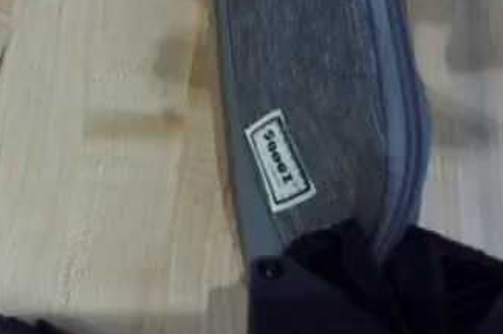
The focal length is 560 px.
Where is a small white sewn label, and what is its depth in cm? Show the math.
Position in the image: (288, 181)
Edges: (259, 120), (295, 204)
Apparent span = √((295 − 259)² + (204 − 120)²) = 91 px
True span ≈ 3.7 cm
Depth = focal length × true span / apparent span = 560 × 3.7 / 91 = 22.8 cm
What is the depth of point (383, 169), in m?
0.197
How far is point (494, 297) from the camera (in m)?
0.128
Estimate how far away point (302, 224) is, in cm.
22.1
